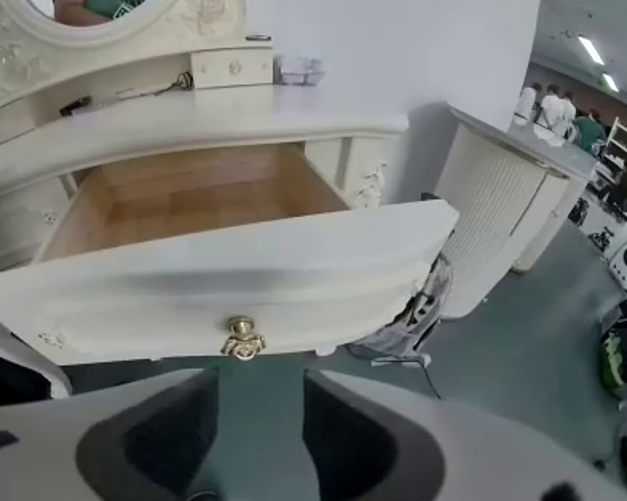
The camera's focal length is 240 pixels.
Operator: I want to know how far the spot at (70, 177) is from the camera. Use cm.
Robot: 20.8 centimeters or so.
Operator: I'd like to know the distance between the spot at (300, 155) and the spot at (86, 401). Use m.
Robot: Around 0.327 meters.
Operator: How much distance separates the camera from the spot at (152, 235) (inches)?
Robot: It's 11.0 inches away.
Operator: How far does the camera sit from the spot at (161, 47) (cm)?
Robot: The spot at (161, 47) sits about 38.5 centimeters away.
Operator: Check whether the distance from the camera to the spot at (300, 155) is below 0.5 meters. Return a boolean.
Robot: true
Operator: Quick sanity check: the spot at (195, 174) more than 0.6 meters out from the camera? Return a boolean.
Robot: false
